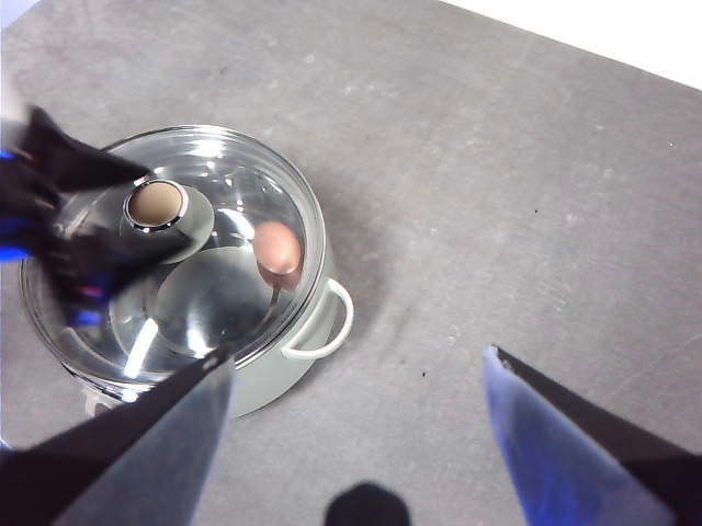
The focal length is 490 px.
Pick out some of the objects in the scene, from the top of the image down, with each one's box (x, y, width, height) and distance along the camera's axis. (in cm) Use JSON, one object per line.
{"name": "glass pot lid", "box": [21, 126, 304, 261], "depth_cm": 52.5}
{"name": "brown egg", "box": [127, 181, 55, 46], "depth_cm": 35.5}
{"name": "brown egg", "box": [252, 221, 50, 54], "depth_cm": 46.9}

